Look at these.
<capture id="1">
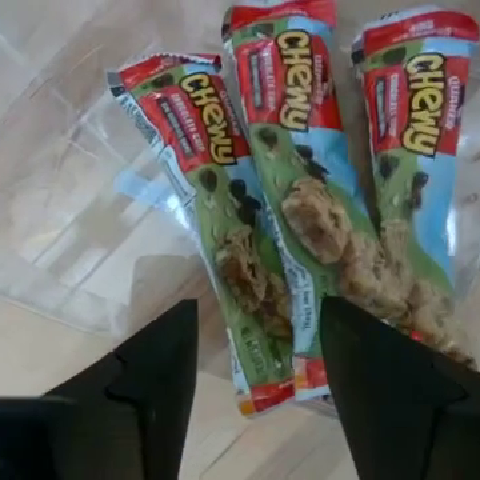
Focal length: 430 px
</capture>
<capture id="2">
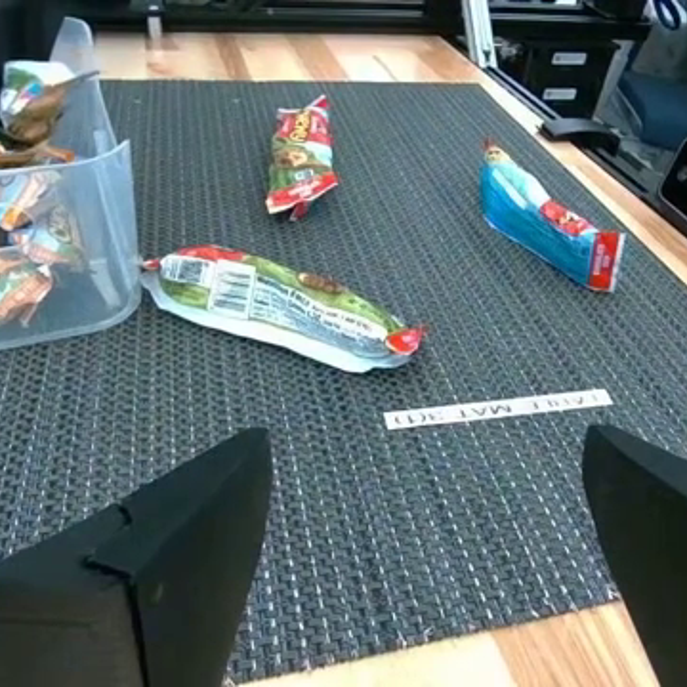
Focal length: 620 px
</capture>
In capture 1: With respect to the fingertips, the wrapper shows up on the left side of the frame.
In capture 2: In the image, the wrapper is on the left.
